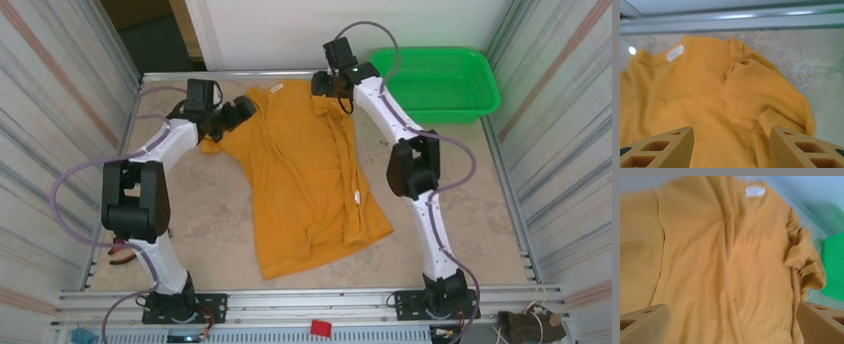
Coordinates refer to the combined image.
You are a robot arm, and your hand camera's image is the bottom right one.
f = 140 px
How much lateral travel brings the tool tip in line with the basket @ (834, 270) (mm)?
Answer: 304 millimetres right
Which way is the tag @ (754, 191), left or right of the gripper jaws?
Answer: right
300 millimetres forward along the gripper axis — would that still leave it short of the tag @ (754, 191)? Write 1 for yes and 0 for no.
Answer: 0
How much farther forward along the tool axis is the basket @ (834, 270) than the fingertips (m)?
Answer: 0.277 metres
